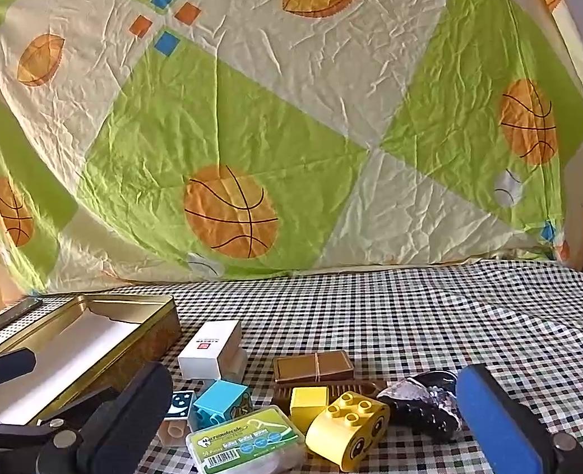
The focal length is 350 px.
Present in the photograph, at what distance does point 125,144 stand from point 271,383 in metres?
0.463

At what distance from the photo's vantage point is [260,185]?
54.4cm

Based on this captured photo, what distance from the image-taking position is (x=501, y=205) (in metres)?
0.525

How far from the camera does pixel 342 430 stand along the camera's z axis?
7.67 inches

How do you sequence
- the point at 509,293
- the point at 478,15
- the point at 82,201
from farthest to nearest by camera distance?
the point at 82,201, the point at 478,15, the point at 509,293

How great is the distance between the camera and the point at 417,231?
548 millimetres

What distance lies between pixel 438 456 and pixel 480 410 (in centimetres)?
15.7

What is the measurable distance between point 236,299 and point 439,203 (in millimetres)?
367

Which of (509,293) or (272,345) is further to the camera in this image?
(509,293)

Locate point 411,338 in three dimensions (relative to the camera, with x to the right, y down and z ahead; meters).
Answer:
(0.135, 0.113, 0.360)

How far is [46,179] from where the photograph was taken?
0.571m

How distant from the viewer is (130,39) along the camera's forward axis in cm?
49.5

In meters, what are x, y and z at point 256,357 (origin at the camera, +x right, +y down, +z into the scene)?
(-0.040, 0.132, 0.365)

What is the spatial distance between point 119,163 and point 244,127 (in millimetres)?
231

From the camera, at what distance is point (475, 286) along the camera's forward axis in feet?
1.508

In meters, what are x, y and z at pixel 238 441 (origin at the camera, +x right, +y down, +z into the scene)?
(-0.039, 0.140, 0.206)

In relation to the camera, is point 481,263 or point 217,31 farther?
point 481,263

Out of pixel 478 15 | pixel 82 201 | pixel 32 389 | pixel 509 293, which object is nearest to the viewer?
pixel 32 389

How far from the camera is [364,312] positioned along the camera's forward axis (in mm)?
440

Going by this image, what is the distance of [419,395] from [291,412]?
0.098m

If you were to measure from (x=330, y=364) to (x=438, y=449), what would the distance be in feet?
0.431

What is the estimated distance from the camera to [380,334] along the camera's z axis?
37.8 cm

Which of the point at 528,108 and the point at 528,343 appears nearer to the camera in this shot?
the point at 528,343
